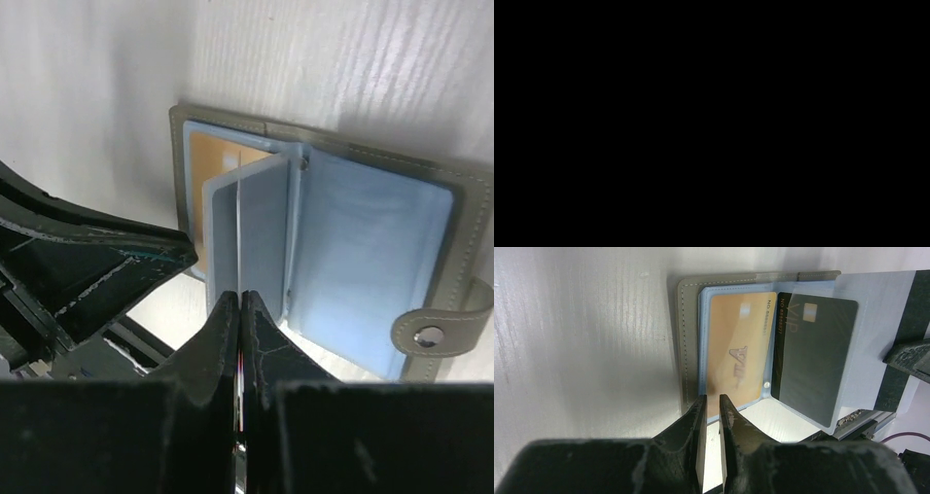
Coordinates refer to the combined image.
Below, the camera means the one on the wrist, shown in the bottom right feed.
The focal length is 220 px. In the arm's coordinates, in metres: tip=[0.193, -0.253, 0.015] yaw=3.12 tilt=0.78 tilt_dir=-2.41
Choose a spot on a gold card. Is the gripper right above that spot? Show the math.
Gold card: pixel (741, 344)
Where the gripper would land: (704, 393)
Offset right in the picture ~ 0.023 m
Offset up in the picture ~ 0.034 m
Picture right, in the arm's axes = (cos(yaw), sin(yaw)) = (cos(3.12), sin(3.12)) = (-1.000, 0.022)
Picture up, in the arm's axes = (-sin(yaw), cos(yaw)) = (-0.022, -1.000)
Move = offset right * picture right + offset up * picture up = 0.023 * (-1.000, 0.022) + 0.034 * (-0.022, -1.000) = (-0.024, -0.033) m
Target = tip + move = (0.193, -0.253) + (-0.024, -0.033) = (0.169, -0.286) m
Distance to move = sqrt((-0.024)**2 + (-0.033)**2) = 0.041 m
Lined up (within 0.02 m)? 0.041 >= 0.02, so no
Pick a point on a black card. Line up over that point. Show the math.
Black card: pixel (812, 360)
Where the gripper would land: (704, 393)
Offset right in the picture ~ 0.057 m
Offset up in the picture ~ 0.024 m
Picture right, in the arm's axes = (cos(yaw), sin(yaw)) = (cos(3.12), sin(3.12)) = (-1.000, 0.022)
Picture up, in the arm's axes = (-sin(yaw), cos(yaw)) = (-0.022, -1.000)
Move = offset right * picture right + offset up * picture up = 0.057 * (-1.000, 0.022) + 0.024 * (-0.022, -1.000) = (-0.058, -0.023) m
Target = tip + move = (0.193, -0.253) + (-0.058, -0.023) = (0.135, -0.276) m
Distance to move = sqrt((-0.058)**2 + (-0.023)**2) = 0.062 m
Already lined up (within 0.02 m)? 0.062 >= 0.02, so no
